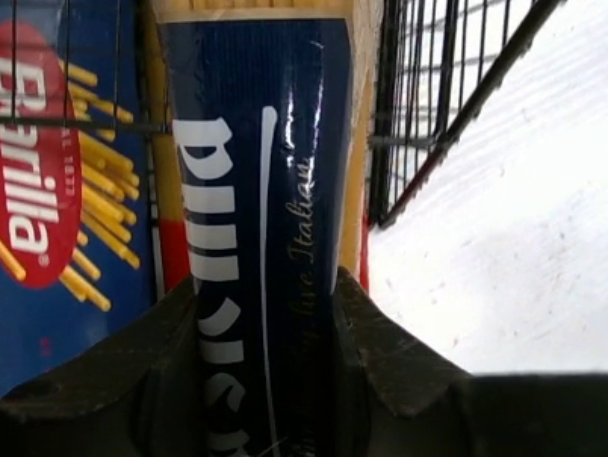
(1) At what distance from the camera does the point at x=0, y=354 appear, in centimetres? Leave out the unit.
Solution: 19.1
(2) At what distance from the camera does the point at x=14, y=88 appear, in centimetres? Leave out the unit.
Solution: 17.8
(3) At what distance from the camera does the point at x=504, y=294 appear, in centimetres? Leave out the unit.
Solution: 26.1
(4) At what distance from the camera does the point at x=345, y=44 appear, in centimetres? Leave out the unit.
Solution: 10.3
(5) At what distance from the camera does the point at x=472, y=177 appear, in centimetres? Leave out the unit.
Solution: 24.9
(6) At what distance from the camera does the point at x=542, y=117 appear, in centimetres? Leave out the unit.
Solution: 24.6
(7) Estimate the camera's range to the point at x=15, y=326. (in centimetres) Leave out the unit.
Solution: 18.9
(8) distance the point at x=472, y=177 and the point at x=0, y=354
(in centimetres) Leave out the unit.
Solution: 19.0
